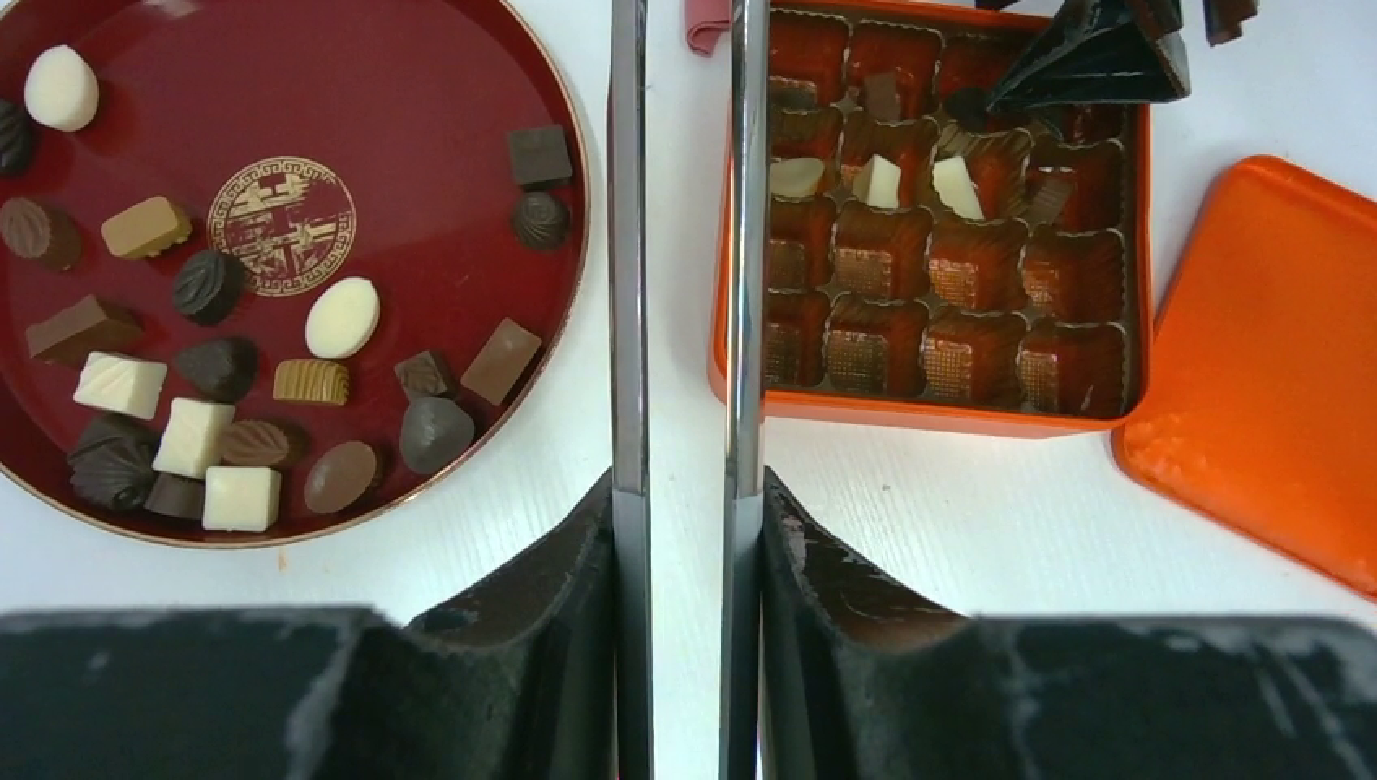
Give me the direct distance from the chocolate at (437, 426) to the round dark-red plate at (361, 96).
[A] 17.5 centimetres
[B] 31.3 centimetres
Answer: [A]
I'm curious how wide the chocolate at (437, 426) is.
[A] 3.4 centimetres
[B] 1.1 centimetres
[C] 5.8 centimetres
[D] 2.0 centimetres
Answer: [A]
